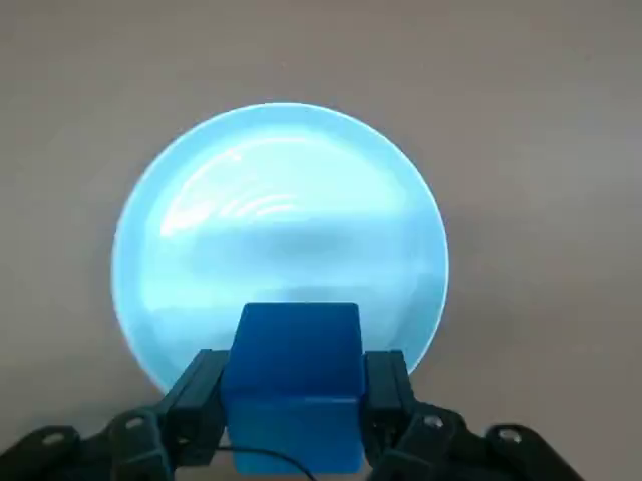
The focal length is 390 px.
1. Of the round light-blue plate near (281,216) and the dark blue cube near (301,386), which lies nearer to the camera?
The dark blue cube.
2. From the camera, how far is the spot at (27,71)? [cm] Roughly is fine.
21 cm.
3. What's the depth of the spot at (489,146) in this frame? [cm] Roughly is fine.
25 cm.
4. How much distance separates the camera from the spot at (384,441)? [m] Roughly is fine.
0.11 m.
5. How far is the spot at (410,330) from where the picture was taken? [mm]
234 mm.
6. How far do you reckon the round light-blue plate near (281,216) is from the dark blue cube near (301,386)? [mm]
128 mm.
